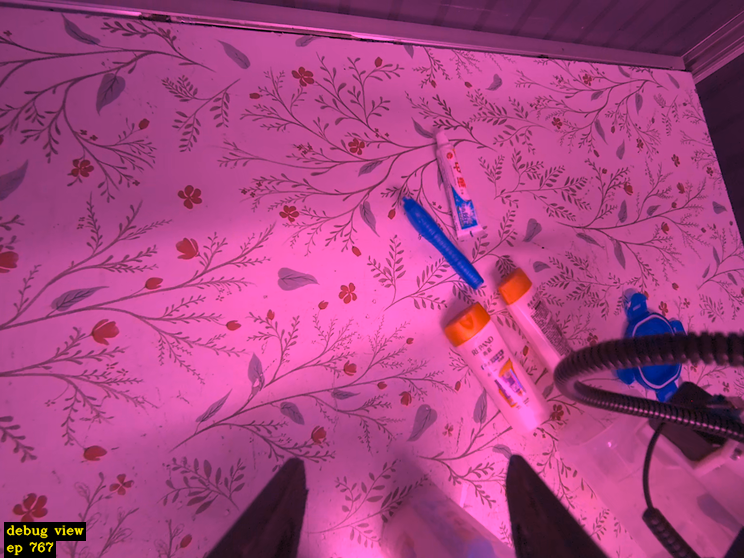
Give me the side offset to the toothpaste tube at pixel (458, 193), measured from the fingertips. I need to move sideways to line up with the toothpaste tube at pixel (458, 193), and the move is 5.8cm to the right.
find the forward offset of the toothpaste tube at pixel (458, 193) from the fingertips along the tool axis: Along where the gripper points, the separation between its tips and the toothpaste tube at pixel (458, 193) is 26.2cm.
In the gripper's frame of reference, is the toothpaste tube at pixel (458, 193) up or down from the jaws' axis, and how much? Aligning the fingers with the toothpaste tube at pixel (458, 193), as seen in the wrist camera, takes a vertical move of 2.3cm up.
